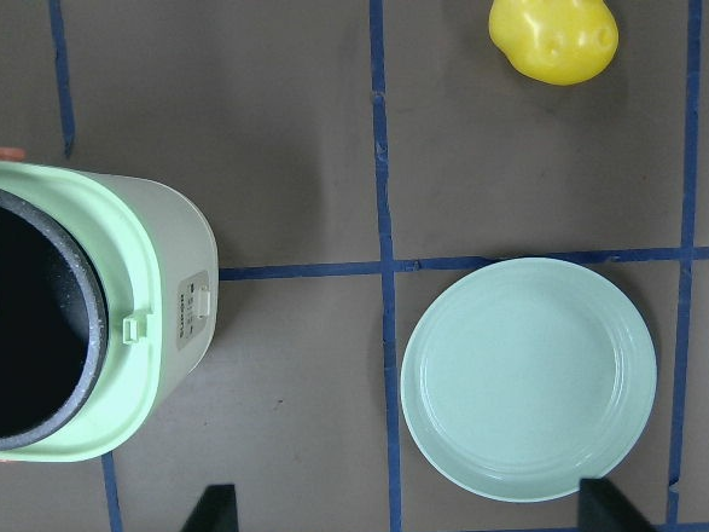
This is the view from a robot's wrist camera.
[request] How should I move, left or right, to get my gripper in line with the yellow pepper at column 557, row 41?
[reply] right
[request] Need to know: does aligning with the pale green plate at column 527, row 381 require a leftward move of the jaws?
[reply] no
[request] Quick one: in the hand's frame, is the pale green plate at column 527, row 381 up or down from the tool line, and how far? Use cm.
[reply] 4.4 cm down
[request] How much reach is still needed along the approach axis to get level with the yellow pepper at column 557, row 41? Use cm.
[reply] 23.5 cm
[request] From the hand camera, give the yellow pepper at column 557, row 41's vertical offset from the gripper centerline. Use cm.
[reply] 20.5 cm up
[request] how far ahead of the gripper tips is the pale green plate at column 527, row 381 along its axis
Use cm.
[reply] 29.4 cm
